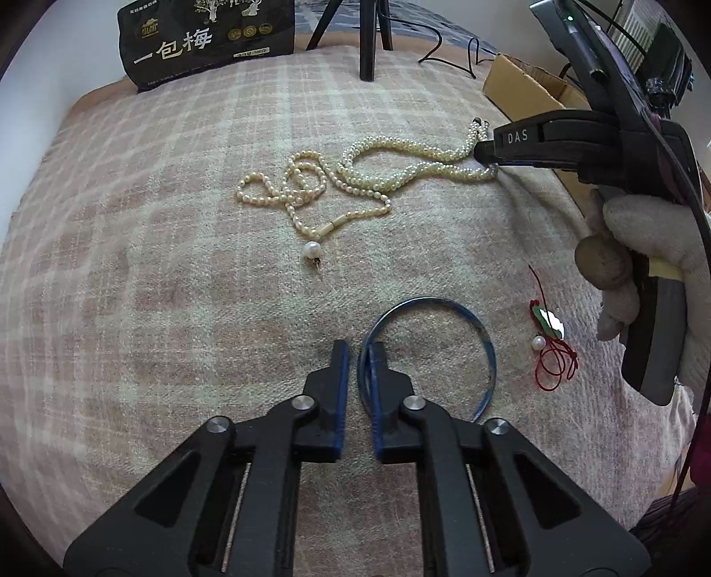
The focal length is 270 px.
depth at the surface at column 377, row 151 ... 17.8 cm.
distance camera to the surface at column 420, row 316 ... 12.9 cm.
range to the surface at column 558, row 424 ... 11.0 cm.
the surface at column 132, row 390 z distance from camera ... 9.5 cm.
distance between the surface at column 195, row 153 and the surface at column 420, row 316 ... 18.9 cm.
